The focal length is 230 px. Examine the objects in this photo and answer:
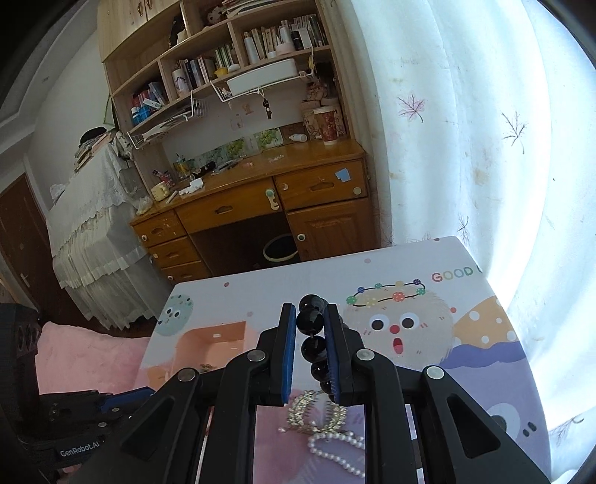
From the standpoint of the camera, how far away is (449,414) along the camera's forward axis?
4.7 centimetres

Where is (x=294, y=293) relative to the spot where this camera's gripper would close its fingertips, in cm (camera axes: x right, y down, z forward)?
(-2.6, 3.1, 28.1)

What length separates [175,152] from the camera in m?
1.232

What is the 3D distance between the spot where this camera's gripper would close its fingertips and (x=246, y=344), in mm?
209

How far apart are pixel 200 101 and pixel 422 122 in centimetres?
112.5

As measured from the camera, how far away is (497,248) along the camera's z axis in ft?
0.871

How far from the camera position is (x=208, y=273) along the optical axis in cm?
116.3

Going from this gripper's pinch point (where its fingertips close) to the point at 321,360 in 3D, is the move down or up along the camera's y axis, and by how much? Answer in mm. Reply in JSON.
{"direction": "down", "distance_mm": 22}

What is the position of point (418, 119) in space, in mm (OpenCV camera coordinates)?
(226, -284, 371)

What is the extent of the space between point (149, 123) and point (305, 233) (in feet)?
3.522

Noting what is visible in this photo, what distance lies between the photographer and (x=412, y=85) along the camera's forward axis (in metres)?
0.324

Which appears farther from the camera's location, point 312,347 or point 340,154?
point 340,154

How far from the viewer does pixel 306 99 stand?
1.036 meters

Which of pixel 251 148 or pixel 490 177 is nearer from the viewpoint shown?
pixel 490 177

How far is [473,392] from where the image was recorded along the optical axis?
7.62 inches

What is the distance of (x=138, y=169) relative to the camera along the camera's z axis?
1.006 meters

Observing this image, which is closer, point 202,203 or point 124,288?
point 202,203

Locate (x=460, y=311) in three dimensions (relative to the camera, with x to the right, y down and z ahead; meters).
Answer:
(0.234, 0.084, 0.289)

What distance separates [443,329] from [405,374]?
266 millimetres

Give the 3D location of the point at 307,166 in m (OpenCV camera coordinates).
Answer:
(-0.003, -0.328, 0.795)

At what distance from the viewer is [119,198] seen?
95.5 cm

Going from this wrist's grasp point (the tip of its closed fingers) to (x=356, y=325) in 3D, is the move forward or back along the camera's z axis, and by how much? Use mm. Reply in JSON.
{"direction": "forward", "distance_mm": 199}

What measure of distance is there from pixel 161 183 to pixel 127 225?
340 millimetres

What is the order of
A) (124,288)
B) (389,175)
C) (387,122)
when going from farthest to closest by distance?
(124,288) → (389,175) → (387,122)

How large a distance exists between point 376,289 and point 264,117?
1210 mm

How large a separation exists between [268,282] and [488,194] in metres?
0.422

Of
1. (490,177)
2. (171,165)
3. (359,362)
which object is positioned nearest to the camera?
(359,362)
